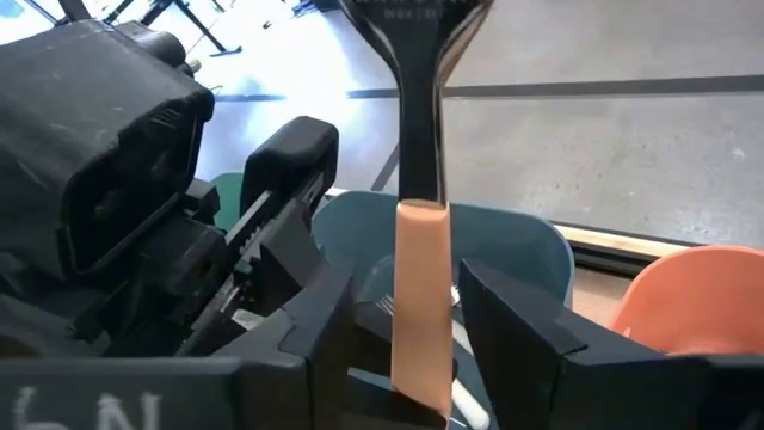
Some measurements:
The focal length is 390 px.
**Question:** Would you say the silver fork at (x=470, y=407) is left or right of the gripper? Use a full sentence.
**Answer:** To line up with the silver fork at (x=470, y=407), the gripper must shift right.

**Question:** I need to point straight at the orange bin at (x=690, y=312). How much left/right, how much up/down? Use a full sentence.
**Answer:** Aligning the claw with the orange bin at (x=690, y=312) in the gripper's frame takes 0.207 m to the right and 0.105 m down.

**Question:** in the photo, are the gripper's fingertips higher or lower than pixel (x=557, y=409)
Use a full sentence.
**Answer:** The gripper's fingertips are higher in the photo.

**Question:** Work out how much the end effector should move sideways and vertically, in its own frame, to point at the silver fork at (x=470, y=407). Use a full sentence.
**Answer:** To line the gripper up with the silver fork at (x=470, y=407) in its own frame, it should move 0.071 m to the right and 0.235 m down.

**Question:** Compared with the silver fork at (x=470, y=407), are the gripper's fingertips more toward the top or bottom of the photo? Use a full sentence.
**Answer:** The gripper's fingertips are closer to the top edge than the silver fork at (x=470, y=407).

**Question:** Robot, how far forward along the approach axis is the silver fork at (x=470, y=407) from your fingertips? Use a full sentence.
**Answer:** Counting only the direction the gripper points, the silver fork at (x=470, y=407) is ahead of the jaw tips by 0.175 m.

